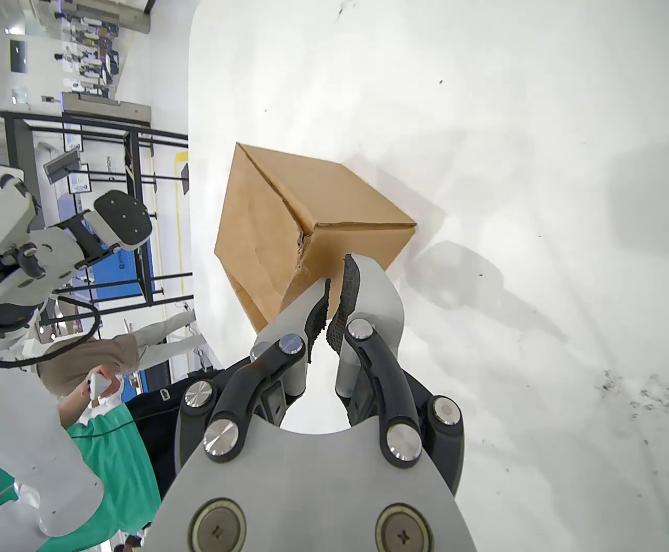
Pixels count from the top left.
### Work out how far the carton at (272, 230) is from the spot at (54, 281). In m, please.
0.221 meters

### Verify: the spot at (54, 281) has smaller depth from the camera than the spot at (456, 100). Reply YES or NO.
NO

### closer one? the carton at (272, 230) / the spot at (127, 14)
the carton at (272, 230)

### The spot at (302, 109) is how far from the camera (m)?
0.213 meters

### Find which of the spot at (550, 295) and the spot at (137, 103) lies farther from the camera.
the spot at (137, 103)

### Camera-to-spot at (355, 19) range (m)?
0.160 meters

